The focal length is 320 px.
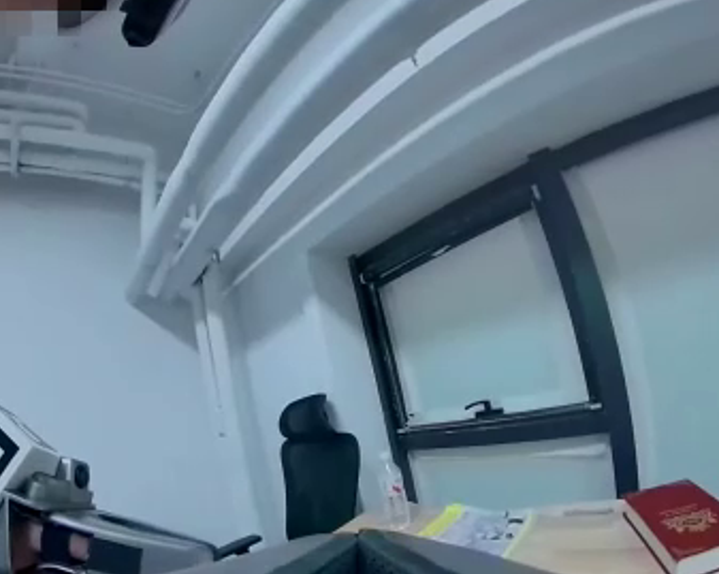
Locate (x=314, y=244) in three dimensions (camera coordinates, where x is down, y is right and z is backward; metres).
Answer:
(-0.189, -0.194, -1.427)

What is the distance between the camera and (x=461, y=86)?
3.261 feet

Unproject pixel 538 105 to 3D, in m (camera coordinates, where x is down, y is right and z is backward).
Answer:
(-0.547, 0.503, -0.850)

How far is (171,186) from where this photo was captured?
45.53 inches

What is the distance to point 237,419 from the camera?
60.17 inches

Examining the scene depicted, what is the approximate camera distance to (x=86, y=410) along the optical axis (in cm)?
131.6

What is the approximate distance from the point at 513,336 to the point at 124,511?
6.763 ft

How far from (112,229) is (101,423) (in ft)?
4.096

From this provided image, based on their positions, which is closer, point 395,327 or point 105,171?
point 395,327

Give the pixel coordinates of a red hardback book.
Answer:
(688, 530)

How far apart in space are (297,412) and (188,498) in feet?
3.143

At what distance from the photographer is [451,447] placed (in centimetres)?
118.9

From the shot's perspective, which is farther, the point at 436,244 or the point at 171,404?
the point at 171,404

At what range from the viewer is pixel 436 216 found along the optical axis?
1.350 meters

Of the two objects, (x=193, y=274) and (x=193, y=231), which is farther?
(x=193, y=274)

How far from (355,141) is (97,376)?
1.750m

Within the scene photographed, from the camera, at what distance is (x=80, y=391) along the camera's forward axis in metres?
1.339

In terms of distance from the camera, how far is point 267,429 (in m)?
1.570
